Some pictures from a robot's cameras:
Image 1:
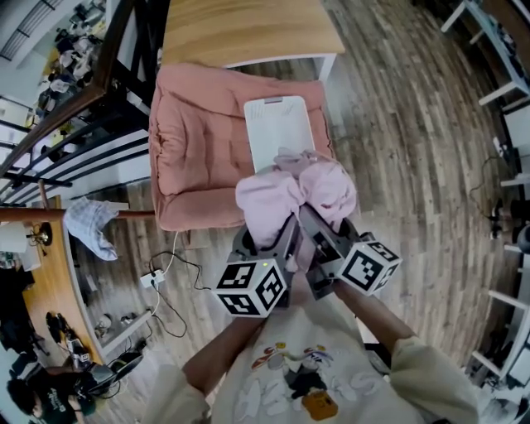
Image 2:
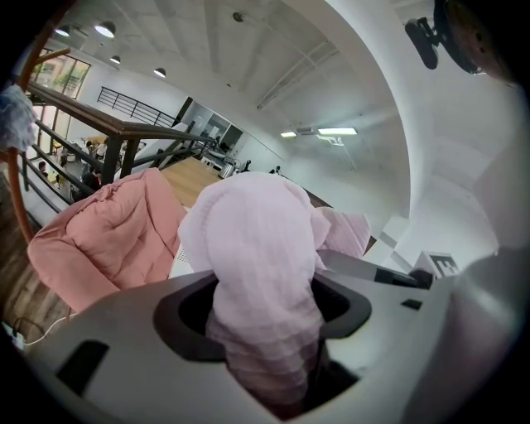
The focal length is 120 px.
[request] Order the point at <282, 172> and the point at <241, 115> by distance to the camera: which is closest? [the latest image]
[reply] The point at <241, 115>
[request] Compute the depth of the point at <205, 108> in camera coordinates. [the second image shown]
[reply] 418 centimeters
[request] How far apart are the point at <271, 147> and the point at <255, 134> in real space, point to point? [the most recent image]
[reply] 96 centimeters
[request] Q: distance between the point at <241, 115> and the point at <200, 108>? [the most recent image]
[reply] 189 centimeters
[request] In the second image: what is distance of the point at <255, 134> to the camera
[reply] 492 centimeters
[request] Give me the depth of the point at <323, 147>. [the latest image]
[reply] 400 centimeters
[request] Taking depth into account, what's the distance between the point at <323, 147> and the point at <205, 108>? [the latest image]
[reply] 506 centimeters
